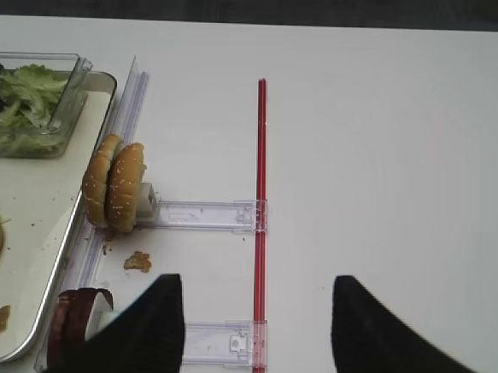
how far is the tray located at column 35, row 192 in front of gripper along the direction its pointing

12.5 in

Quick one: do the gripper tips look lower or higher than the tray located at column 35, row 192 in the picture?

lower

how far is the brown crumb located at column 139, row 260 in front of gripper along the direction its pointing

9.9 in

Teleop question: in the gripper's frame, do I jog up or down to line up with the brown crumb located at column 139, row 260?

down

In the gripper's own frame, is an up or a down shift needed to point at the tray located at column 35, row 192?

down

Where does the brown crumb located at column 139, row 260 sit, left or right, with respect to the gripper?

left

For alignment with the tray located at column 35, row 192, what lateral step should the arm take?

9.4 in left

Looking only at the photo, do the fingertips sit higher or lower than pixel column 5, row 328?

higher

